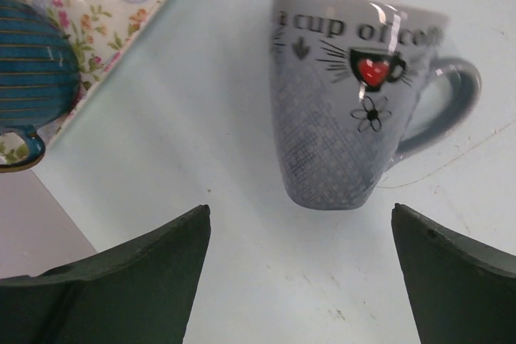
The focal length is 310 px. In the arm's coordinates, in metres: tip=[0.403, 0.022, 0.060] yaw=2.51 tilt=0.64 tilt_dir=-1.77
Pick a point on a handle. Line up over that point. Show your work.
Handle: pixel (451, 67)
Spot straight below the gripper: (324, 182)
Error right in the picture ≈ 0.064 m
Error up in the picture ≈ 0.067 m
Picture right, in the arm's axes = (cos(yaw), sin(yaw)) = (cos(2.51), sin(2.51)) = (-0.807, 0.590)
Picture up, in the arm's axes = (-sin(yaw), cos(yaw)) = (-0.590, -0.807)
Move = error right × picture right + error up × picture up = 0.064 × (-0.807, 0.590) + 0.067 × (-0.590, -0.807) = (-0.091, -0.016) m
New position = tip + move = (0.403, 0.022) + (-0.091, -0.016) = (0.312, 0.006) m
Length of the move = √((-0.091)² + (-0.016)²) = 0.092 m
Lined up before moving (within 0.02 m)? 0.092 ≥ 0.02, so no
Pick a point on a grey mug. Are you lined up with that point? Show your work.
Grey mug: pixel (356, 64)
Spot straight below the gripper: (324, 182)
Error right in the picture ≈ 0.027 m
Error up in the picture ≈ 0.066 m
Picture right, in the arm's axes = (cos(yaw), sin(yaw)) = (cos(2.51), sin(2.51)) = (-0.807, 0.590)
Picture up, in the arm's axes = (-sin(yaw), cos(yaw)) = (-0.590, -0.807)
Move = error right × picture right + error up × picture up = 0.027 × (-0.807, 0.590) + 0.066 × (-0.590, -0.807) = (-0.061, -0.037) m
New position = tip + move = (0.403, 0.022) + (-0.061, -0.037) = (0.342, -0.015) m
Length of the move = √((-0.061)² + (-0.037)²) = 0.071 m
Lined up (within 0.02 m)? 0.071 ≥ 0.02, so no
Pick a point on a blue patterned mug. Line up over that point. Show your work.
Blue patterned mug: pixel (37, 57)
Spot straight below the gripper: (324, 182)
Error right in the picture ≈ -0.168 m
Error up in the picture ≈ 0.075 m
Picture right, in the arm's axes = (cos(yaw), sin(yaw)) = (cos(2.51), sin(2.51)) = (-0.807, 0.590)
Picture up, in the arm's axes = (-sin(yaw), cos(yaw)) = (-0.590, -0.807)
Move = error right × picture right + error up × picture up = -0.168 × (-0.807, 0.590) + 0.075 × (-0.590, -0.807) = (0.091, -0.160) m
New position = tip + move = (0.403, 0.022) + (0.091, -0.160) = (0.494, -0.138) m
Length of the move = √(0.091² + (-0.160)²) = 0.184 m
Lined up before moving (within 0.02 m)? 0.184 ≥ 0.02, so no
